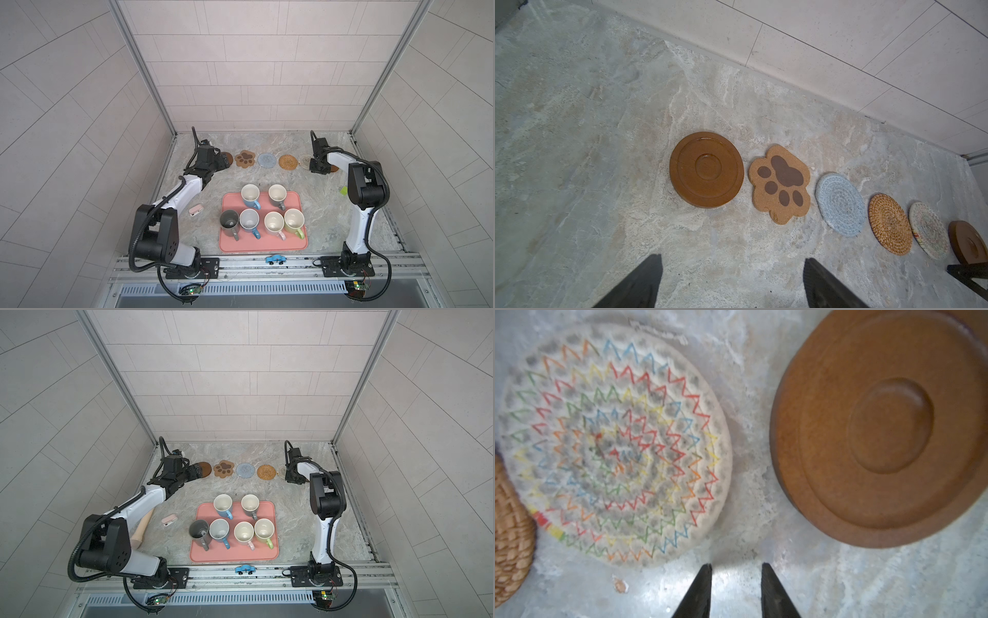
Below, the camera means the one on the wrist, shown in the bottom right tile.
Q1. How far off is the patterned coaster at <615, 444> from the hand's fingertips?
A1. It measures 3.4 in.

